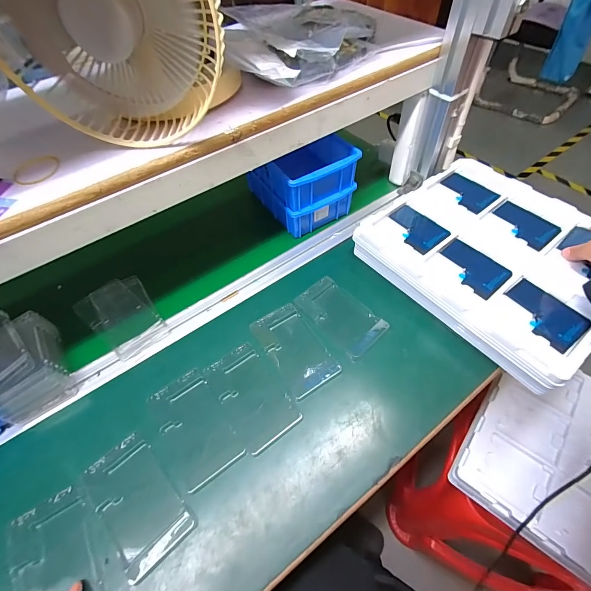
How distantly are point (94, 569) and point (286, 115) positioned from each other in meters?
0.513

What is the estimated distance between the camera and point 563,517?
502 mm

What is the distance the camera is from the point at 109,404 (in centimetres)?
40.1

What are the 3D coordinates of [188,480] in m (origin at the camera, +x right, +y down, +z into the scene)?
(-0.118, 0.204, 0.358)

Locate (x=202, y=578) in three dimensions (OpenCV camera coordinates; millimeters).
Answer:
(-89, 272, 313)

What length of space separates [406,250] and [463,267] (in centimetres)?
7.9

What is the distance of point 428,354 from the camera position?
44.0cm

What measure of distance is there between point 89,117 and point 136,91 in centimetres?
5.5

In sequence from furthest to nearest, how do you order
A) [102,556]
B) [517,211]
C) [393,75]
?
1. [517,211]
2. [393,75]
3. [102,556]

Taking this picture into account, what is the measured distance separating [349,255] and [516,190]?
28.9 centimetres

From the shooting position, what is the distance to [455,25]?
1.397 ft

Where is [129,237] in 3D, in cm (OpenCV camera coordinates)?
(-32.3, -11.4, 62.5)

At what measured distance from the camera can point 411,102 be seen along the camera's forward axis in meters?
0.517

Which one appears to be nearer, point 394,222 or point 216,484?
point 216,484

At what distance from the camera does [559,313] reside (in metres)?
0.401

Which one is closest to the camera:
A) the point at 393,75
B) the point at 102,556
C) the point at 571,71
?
the point at 102,556

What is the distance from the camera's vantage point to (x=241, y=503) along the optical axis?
34.4cm

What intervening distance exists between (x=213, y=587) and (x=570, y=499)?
1.809 ft

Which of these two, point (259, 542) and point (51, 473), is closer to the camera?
point (259, 542)

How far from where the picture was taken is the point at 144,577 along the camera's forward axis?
0.313 metres

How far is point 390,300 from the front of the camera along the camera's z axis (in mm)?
476

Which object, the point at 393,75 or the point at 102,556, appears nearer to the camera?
the point at 102,556

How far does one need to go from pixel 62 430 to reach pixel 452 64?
0.710m
